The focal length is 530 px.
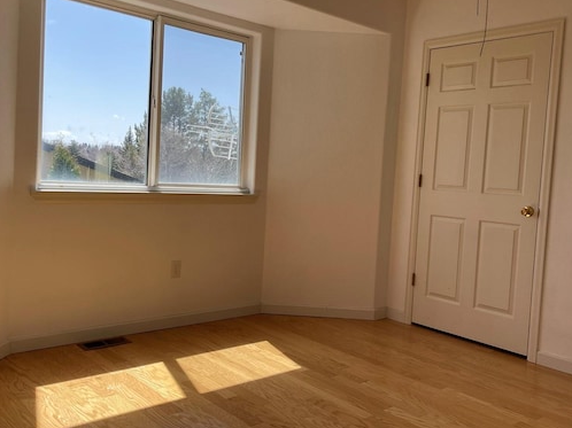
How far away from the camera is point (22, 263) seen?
2.97 m

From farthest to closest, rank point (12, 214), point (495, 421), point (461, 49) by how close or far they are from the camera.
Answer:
point (461, 49)
point (12, 214)
point (495, 421)

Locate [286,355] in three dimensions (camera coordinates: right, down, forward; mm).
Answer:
(6, 831, 3146)

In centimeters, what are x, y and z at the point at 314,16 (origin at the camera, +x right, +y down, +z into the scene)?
(19, -130, 343)

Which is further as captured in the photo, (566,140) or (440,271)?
(440,271)

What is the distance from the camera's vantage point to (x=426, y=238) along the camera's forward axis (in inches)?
148

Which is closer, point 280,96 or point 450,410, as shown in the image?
point 450,410

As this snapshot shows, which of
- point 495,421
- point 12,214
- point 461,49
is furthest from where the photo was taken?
point 461,49

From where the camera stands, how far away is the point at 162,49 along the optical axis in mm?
3446

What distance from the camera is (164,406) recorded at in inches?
95.6

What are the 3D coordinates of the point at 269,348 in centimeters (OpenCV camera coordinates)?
(-10, 82, 325)

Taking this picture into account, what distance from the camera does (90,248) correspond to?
320 centimetres

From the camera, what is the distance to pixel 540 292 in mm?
3157

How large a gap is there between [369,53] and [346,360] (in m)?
2.15

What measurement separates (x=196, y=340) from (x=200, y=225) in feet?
2.51

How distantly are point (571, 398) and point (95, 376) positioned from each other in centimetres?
242

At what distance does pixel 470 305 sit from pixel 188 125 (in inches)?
89.4

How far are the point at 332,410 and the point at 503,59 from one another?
2.39 metres

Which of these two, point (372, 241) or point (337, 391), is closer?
point (337, 391)

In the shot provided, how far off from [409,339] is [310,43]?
7.25 feet

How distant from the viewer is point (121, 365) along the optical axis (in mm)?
2893

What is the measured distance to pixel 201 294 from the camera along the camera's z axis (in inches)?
147

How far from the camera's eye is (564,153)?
3.04m
